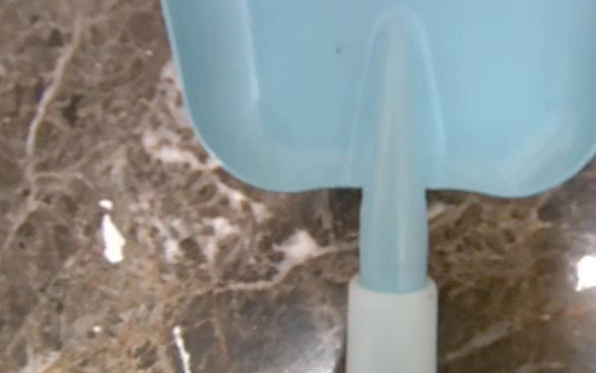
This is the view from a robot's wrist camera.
Is the light blue shovel at (401, 2) or is the spot at (235, 332) the farther one from the camera?
spot at (235, 332)

What is the distance between the camera and the spot at (301, 249)? Measure in metres. A rough figure will do. Digits only.
0.09

Which is the more faraway one, the spot at (561, 62) or the spot at (131, 44)?
spot at (131, 44)

From this vantage point, how far off is the spot at (386, 214)? Measure in metres. A rough figure will do. Digits only.
0.08

